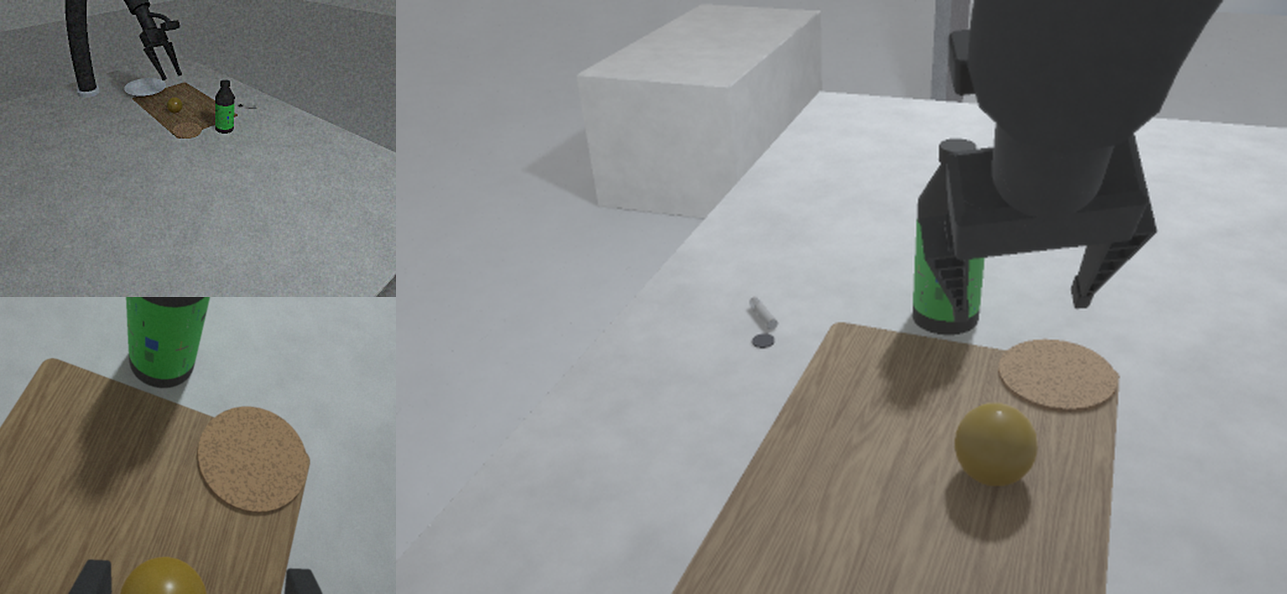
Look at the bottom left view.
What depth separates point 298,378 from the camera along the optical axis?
357 millimetres

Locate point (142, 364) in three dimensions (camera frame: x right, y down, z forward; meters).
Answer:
(-0.047, -0.067, 0.307)

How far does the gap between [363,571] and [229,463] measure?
135 millimetres

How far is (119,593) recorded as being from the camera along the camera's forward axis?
26.0cm

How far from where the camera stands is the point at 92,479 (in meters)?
0.289

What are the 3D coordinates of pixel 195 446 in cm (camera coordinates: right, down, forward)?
(-0.3, 0.1, 31.3)

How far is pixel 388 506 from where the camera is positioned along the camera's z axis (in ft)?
1.041

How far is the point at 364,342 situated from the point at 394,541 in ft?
0.668

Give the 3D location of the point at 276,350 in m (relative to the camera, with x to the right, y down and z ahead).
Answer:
(0.077, -0.094, 0.366)

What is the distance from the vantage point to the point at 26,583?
25.4cm

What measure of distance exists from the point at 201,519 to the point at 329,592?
4.39 inches

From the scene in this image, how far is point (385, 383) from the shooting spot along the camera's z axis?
1.214 ft

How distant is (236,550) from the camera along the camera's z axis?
0.284 metres

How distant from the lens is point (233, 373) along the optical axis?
0.348 meters

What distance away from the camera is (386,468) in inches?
13.07

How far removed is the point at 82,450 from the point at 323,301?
299 mm

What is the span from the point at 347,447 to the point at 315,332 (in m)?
0.129
